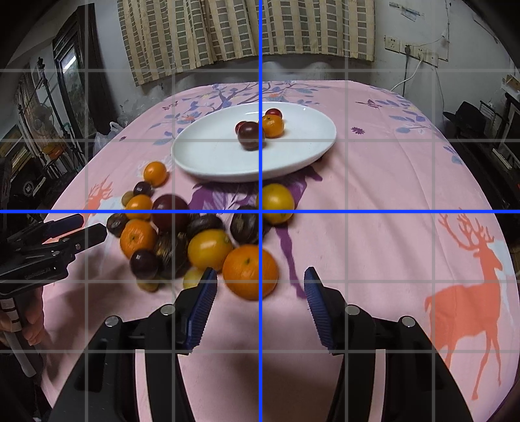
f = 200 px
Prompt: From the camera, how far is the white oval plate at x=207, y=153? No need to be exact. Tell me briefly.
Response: 30 cm or so.

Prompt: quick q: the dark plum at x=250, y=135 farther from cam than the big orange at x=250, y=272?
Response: Yep

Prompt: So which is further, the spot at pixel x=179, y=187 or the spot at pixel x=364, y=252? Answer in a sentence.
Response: The farther one is the spot at pixel x=179, y=187.

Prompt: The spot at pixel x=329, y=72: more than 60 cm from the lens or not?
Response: Yep

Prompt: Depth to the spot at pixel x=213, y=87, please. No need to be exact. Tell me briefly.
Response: About 62 cm from the camera.

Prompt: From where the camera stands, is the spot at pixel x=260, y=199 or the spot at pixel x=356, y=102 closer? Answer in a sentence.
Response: The nearer one is the spot at pixel x=260, y=199.

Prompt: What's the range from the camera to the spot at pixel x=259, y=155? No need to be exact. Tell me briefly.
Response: 28 cm, roughly.

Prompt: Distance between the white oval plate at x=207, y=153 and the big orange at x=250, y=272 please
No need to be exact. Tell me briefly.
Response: Close to 23 cm.

